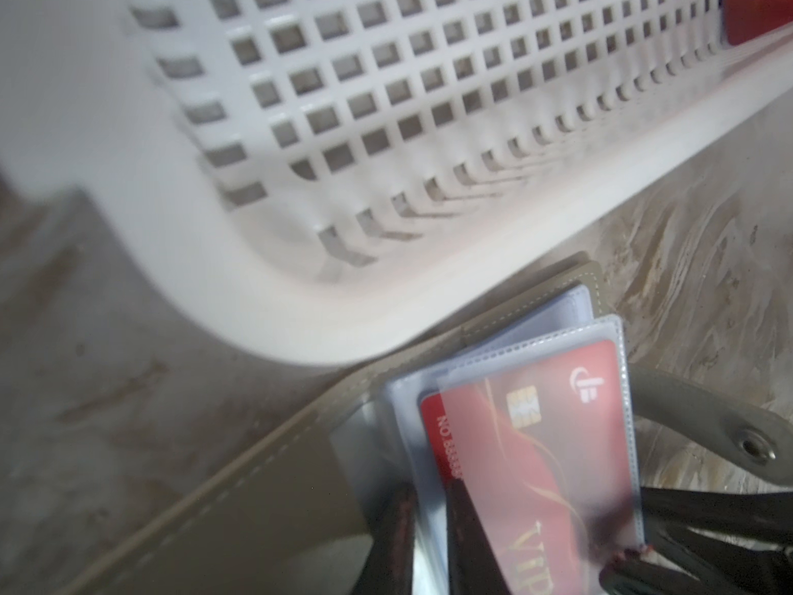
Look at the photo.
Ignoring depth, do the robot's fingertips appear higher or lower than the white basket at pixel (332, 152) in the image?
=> lower
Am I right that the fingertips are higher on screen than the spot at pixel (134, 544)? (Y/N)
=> Y
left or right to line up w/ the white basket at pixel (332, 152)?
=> left
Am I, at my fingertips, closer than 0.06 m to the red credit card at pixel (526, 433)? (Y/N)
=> Y
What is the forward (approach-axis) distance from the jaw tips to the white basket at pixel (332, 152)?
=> 2 cm
